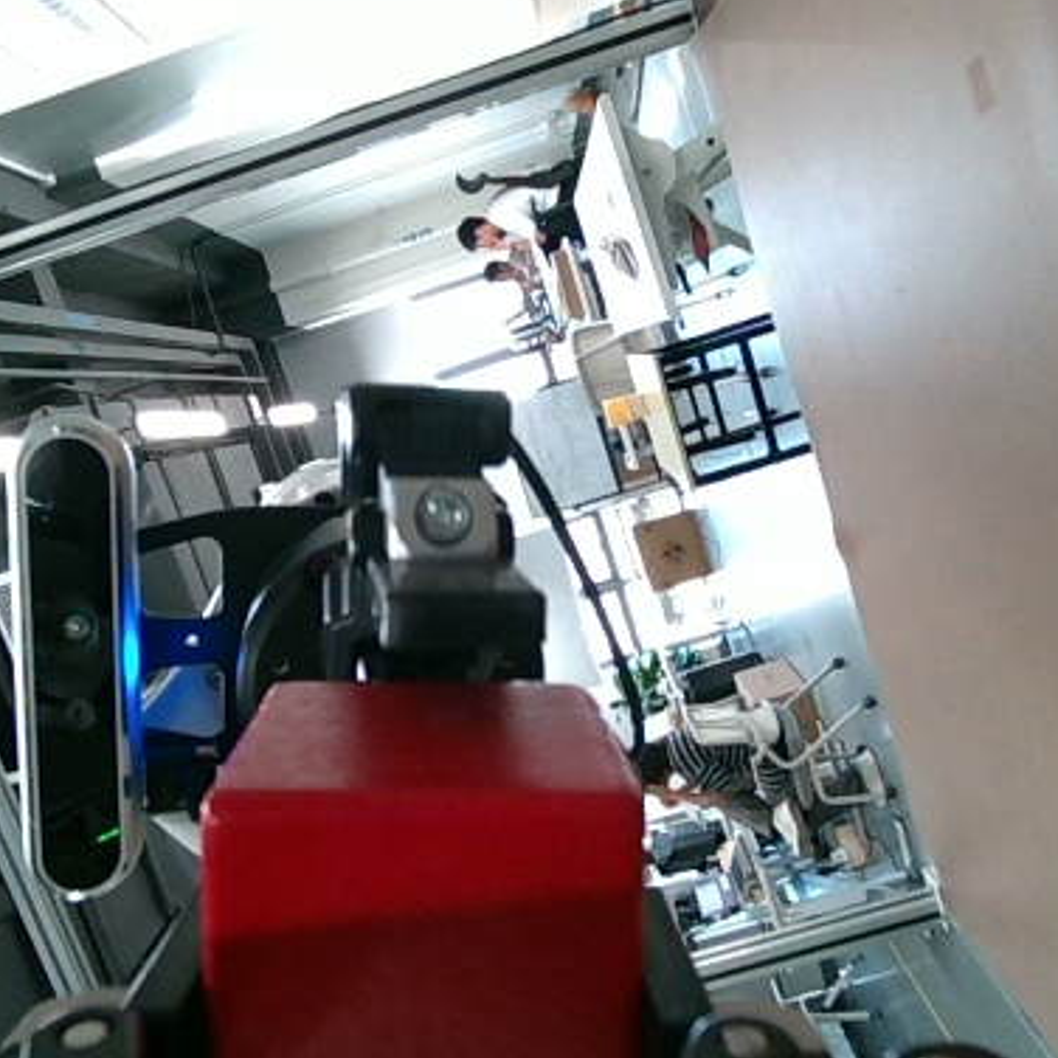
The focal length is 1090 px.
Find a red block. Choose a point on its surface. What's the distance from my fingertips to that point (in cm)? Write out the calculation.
Where the fingertips would meet: pixel (441, 941), depth: about 16.4 cm
Red block: pixel (429, 848), depth: about 11.9 cm
Forward = object depth - fingertip depth = 11.9 - 16.4 = -4.5 cm
Right of the fingertips: about 0.2 cm
Down from the fingertips: about -2.7 cm
Total distance = sqrt(forward^2 + right^2 + down^2) = sqrt((-4.5)^2 + 0.2^2 + (-2.7)^2) = 5.3 cm
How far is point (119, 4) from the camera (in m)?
2.80
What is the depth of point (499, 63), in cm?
123.7
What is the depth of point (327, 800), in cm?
11.9
